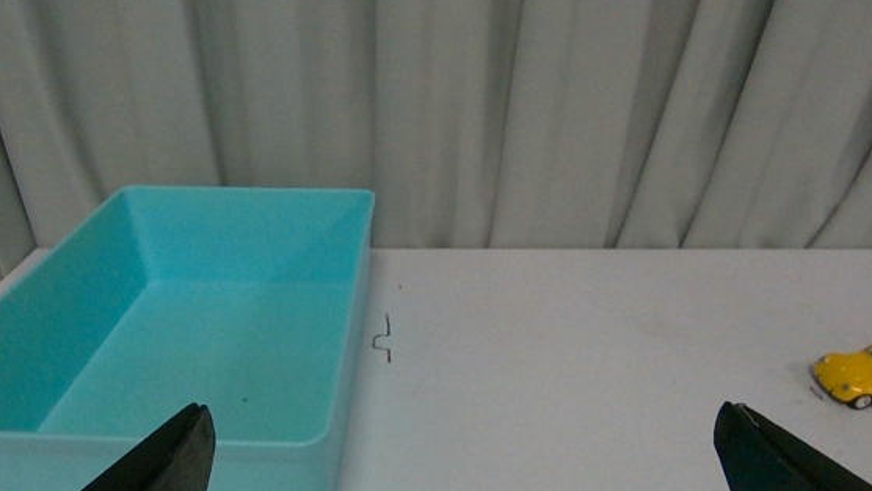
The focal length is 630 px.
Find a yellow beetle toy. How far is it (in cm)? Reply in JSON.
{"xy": [864, 372], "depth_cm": 46.4}
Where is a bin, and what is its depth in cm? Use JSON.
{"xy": [167, 347], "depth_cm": 53.1}
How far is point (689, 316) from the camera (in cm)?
59.3
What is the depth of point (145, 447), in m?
0.08
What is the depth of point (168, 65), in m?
0.54
